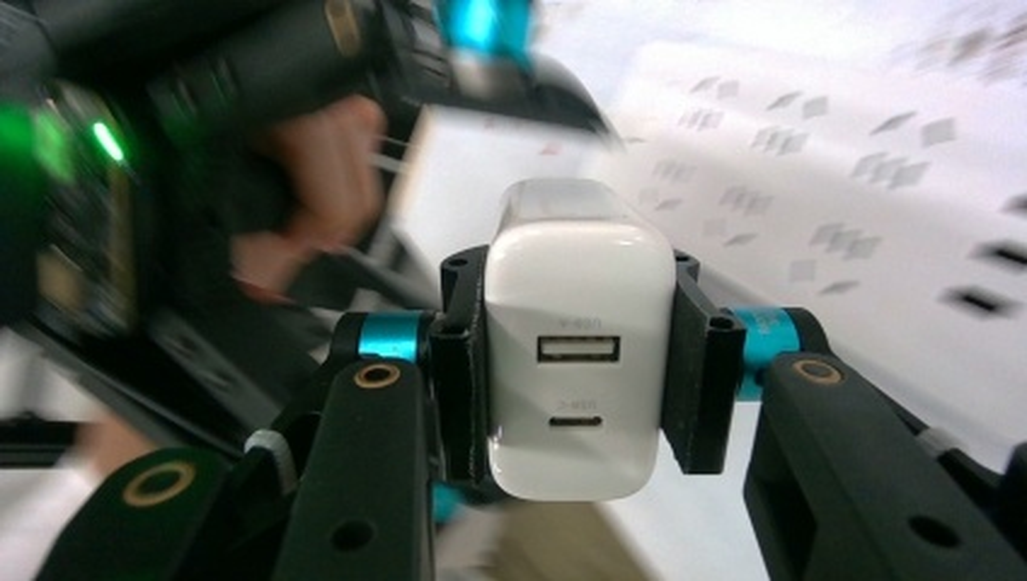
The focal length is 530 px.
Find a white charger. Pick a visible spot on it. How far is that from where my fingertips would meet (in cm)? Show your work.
Where the fingertips would meet: pixel (554, 320), depth: about 11.2 cm
White charger: pixel (580, 265), depth: about 8.8 cm
Forward = object depth - fingertip depth = 8.8 - 11.2 = -2.4 cm
Right of the fingertips: about 0.2 cm
Down from the fingertips: about -1.1 cm
Straight-line distance = sqrt(forward^2 + right^2 + down^2) = sqrt((-2.4)^2 + 0.2^2 + (-1.1)^2) = 2.6 cm
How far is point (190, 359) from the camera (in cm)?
11.4
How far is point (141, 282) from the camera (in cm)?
11.0
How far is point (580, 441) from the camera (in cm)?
9.7
